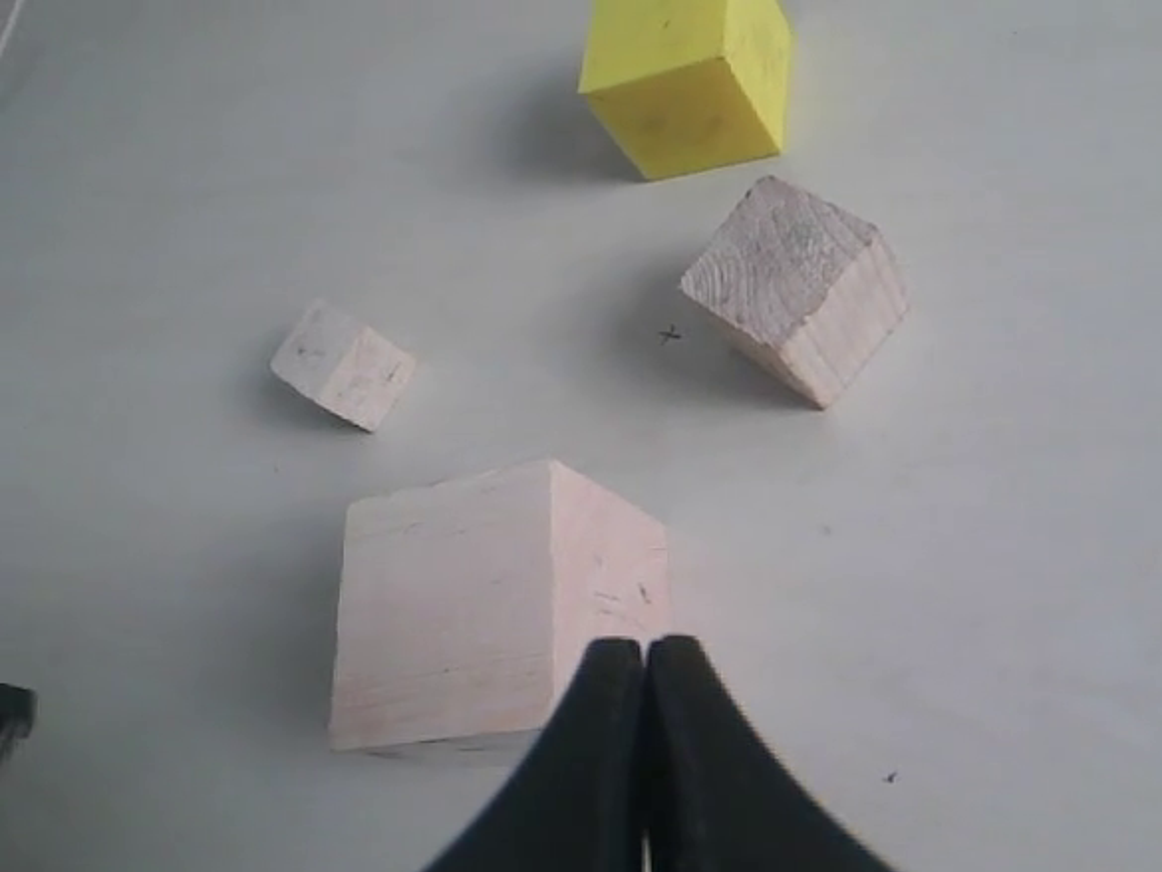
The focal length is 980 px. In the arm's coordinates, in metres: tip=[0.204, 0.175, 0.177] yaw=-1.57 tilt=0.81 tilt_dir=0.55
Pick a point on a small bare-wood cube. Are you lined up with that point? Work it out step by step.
Small bare-wood cube: at (342, 362)
Spot straight below the gripper: (954, 741)
Offset right in the picture ~ -0.235 m
Offset up in the picture ~ 0.152 m
Picture right, in the arm's axes = (cos(yaw), sin(yaw)) = (cos(-1.57), sin(-1.57)) = (0.001, -1.000)
Picture up, in the arm's axes = (-sin(yaw), cos(yaw)) = (1.000, 0.001)
Move = offset right * picture right + offset up * picture up = -0.235 * (0.001, -1.000) + 0.152 * (1.000, 0.001) = (0.152, 0.235) m
New position = tip + move = (0.204, 0.175) + (0.152, 0.235) = (0.356, 0.410) m
Distance to move = sqrt(0.152**2 + 0.235**2) = 0.280 m
Lined up (within 0.02 m)? 0.280 >= 0.02, so no
